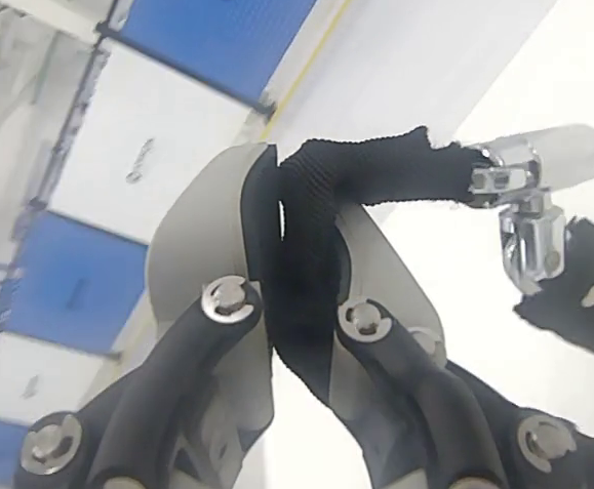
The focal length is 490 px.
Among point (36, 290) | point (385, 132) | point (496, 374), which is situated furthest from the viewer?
point (36, 290)

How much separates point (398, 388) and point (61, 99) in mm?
4440

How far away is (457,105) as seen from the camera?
1.601 metres

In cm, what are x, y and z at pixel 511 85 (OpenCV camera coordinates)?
(20.2, -14.9, 44.6)

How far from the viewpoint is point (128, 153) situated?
3.444 metres

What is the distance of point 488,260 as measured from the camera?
0.404 meters

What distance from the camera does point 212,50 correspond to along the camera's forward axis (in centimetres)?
303.9

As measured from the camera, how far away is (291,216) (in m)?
0.117

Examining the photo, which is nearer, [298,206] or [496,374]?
[298,206]

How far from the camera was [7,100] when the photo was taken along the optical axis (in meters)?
3.972

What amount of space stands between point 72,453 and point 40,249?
14.176 feet

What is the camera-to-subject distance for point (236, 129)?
11.425 ft

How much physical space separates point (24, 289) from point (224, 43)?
2710 mm

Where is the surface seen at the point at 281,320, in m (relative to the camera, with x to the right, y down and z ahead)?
(-0.004, 0.018, 0.119)

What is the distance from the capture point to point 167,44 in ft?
9.703

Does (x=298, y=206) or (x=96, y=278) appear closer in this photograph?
(x=298, y=206)

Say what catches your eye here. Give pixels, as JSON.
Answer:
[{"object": "lock", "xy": [549, 154]}]

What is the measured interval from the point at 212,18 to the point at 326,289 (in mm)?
3157
